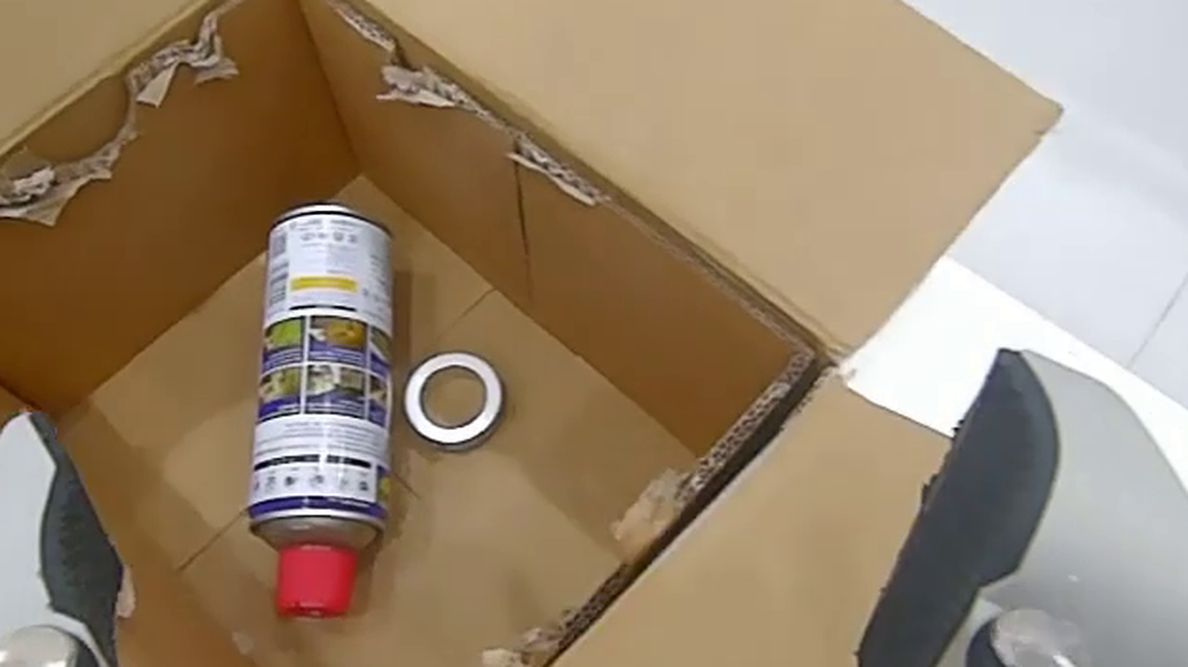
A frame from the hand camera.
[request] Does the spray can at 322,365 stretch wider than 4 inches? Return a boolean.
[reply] false
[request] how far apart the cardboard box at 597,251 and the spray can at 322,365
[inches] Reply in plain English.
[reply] I get 5.4 inches.
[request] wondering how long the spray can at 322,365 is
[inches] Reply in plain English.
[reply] 7.5 inches or so.
